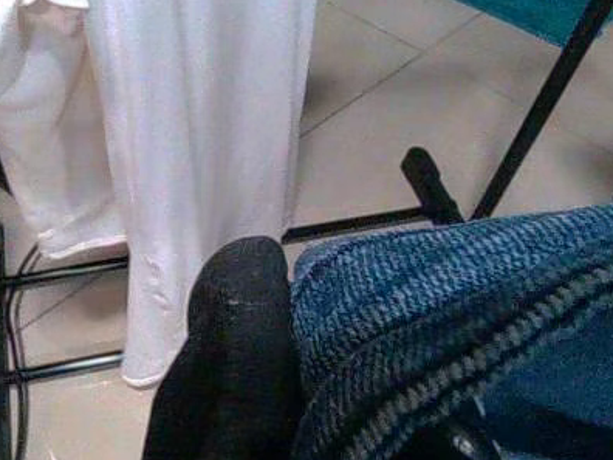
Input: Depth reading at the point at <469, 132>?
Output: About 107.5 centimeters.
Input: From where this photo was taken, how far away is the point at <220, 140>?
Output: About 55.2 centimeters.
Input: Checking: how far is the point at <39, 384> from the point at <409, 59>?
Output: About 84.9 centimeters.
Input: Give me the range from the camera to the point at <39, 384>.
Output: About 72.8 centimeters.
Input: Estimate the distance between the camera and the point at <96, 291>.
Output: About 81.9 centimeters.
